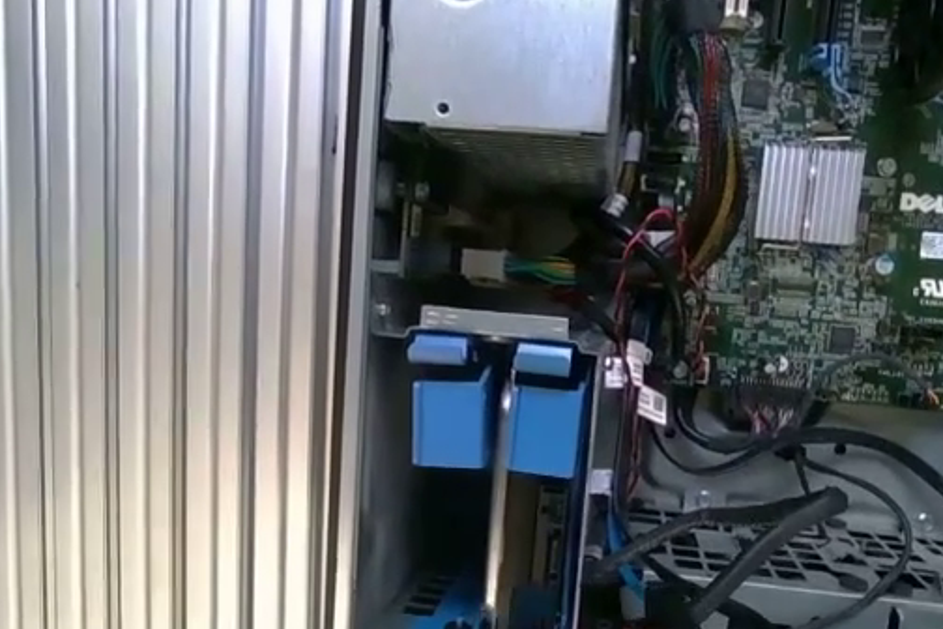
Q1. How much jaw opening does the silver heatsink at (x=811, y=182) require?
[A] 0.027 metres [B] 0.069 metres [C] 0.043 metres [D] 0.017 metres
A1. [C] 0.043 metres

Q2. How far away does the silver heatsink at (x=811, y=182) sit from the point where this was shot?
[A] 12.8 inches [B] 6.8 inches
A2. [A] 12.8 inches

